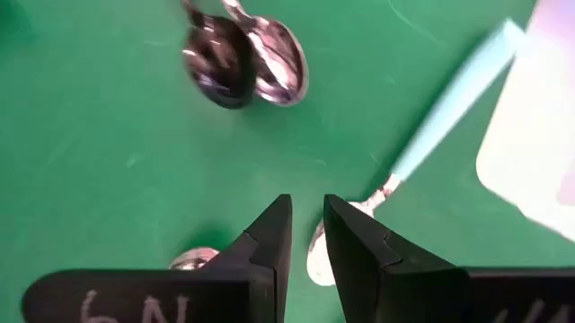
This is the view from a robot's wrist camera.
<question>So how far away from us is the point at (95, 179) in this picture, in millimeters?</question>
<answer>roughly 197mm</answer>
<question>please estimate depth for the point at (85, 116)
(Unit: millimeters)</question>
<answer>roughly 190mm</answer>
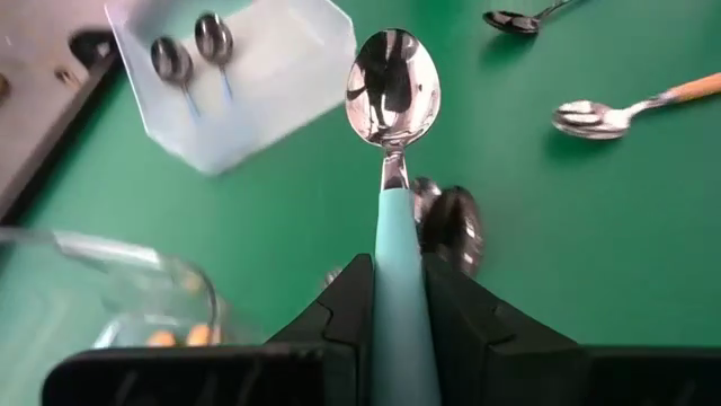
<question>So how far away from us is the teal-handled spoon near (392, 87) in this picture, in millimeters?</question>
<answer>roughly 139mm</answer>
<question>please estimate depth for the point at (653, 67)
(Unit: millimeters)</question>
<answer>roughly 299mm</answer>
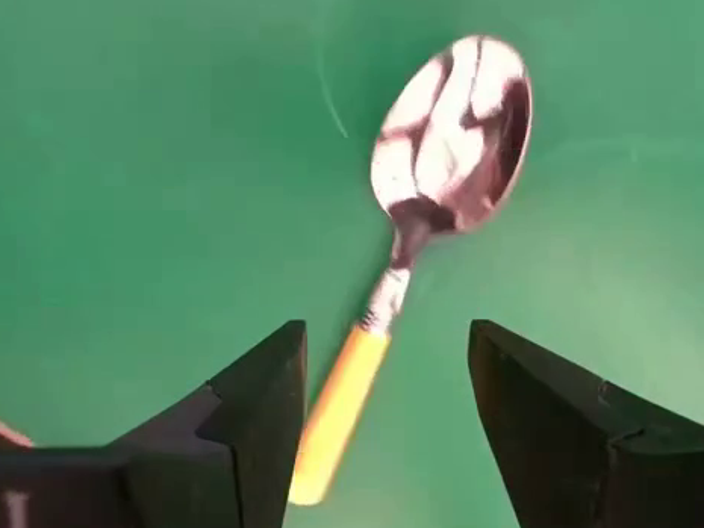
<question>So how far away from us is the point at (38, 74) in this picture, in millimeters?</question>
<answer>roughly 154mm</answer>
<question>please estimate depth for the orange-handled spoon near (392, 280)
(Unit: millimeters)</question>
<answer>roughly 173mm</answer>
